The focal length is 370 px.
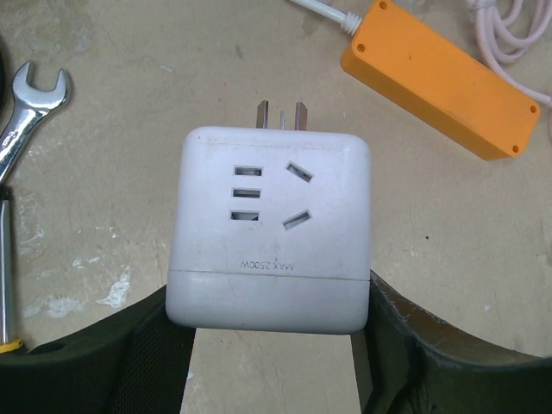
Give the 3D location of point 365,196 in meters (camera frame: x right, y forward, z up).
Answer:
(0.025, 0.103, 0.003)

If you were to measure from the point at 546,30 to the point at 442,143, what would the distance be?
0.491ft

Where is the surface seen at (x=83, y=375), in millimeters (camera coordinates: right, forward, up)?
(-33, 65, -29)

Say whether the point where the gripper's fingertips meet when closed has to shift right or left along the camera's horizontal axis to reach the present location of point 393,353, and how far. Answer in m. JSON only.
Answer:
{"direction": "right", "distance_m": 0.028}

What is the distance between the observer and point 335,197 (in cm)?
10.2

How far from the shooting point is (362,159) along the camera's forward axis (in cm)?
10.5

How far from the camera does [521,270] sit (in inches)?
12.18

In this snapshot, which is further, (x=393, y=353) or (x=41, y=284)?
(x=41, y=284)

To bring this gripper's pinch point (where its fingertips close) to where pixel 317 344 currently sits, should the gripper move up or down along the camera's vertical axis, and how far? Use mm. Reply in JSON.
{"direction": "down", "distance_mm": 80}

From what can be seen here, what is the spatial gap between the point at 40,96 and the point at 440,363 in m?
0.280

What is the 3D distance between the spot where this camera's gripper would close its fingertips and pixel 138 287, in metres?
0.154

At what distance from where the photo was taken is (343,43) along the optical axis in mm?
287

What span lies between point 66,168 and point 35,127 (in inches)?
1.28

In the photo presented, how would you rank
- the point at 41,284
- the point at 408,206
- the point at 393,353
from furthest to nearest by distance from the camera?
1. the point at 408,206
2. the point at 41,284
3. the point at 393,353

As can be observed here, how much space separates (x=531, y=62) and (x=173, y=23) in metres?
0.303

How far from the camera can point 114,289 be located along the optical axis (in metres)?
0.261

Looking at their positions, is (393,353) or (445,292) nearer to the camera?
(393,353)

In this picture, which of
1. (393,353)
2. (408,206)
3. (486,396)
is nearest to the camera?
(486,396)

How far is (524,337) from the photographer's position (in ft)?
1.015

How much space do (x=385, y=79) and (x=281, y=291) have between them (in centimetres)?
21.8

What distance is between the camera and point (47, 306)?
0.836ft

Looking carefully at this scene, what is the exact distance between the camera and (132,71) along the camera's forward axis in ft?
0.867

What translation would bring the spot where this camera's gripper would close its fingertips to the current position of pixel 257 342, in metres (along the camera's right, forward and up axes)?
(-0.015, 0.127, -0.075)

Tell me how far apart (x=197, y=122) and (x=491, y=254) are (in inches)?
10.37

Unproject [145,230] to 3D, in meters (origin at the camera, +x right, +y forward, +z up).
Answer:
(-0.091, 0.265, -0.017)

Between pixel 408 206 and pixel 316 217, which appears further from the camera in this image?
pixel 408 206

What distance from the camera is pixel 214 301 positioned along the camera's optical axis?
98mm
